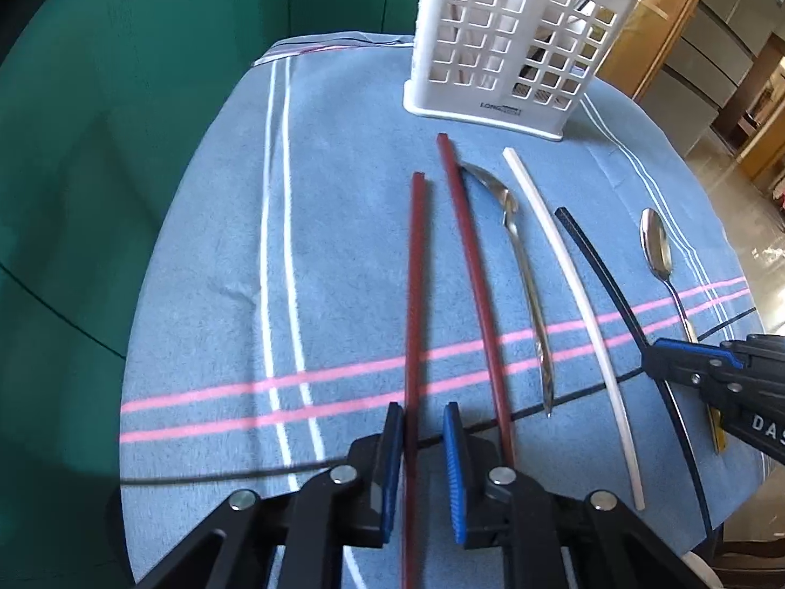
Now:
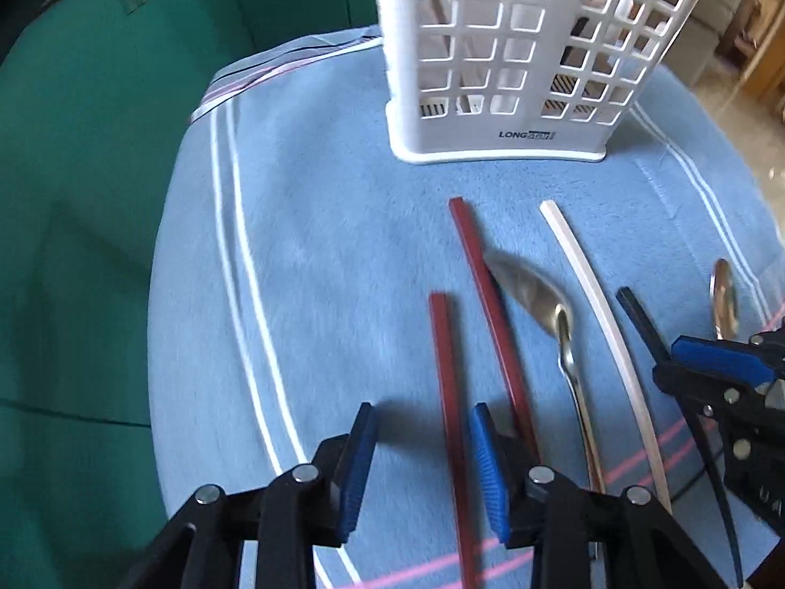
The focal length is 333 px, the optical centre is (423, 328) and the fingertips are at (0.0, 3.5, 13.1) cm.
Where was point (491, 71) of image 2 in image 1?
[480, 56]
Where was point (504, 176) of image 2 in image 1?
[481, 133]
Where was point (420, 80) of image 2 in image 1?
[433, 54]
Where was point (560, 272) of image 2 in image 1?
[511, 187]
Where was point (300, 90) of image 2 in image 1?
[344, 61]
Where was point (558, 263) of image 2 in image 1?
[511, 183]
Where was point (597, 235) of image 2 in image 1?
[547, 179]
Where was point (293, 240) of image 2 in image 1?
[323, 136]
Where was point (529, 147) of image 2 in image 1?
[502, 119]
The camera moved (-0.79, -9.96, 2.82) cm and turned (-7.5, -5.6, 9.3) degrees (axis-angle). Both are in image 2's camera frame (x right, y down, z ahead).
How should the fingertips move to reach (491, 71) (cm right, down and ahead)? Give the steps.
Same point in image 1: (480, 56)
Lens distortion: too large to triangulate
Depth by eye ≈ 11.2 cm
Right of the camera ≈ 3.0 cm
Down from the camera ≈ -11.3 cm
Offset = (right, down, depth) − fingertips = (3.0, -11.3, 11.2) − (0.0, 3.5, 13.1) = (3.0, -14.8, -1.9) cm
Between the fingers? no
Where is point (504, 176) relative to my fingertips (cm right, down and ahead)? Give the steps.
Same point in image 1: (481, 133)
Lens distortion: too large to triangulate
Depth by eye ≈ 16.7 cm
Right of the camera ≈ 4.5 cm
Down from the camera ≈ -8.4 cm
Offset = (right, down, depth) − fingertips = (4.5, -8.4, 16.7) − (0.0, 3.5, 13.1) = (4.5, -11.9, 3.6) cm
Between the fingers? no
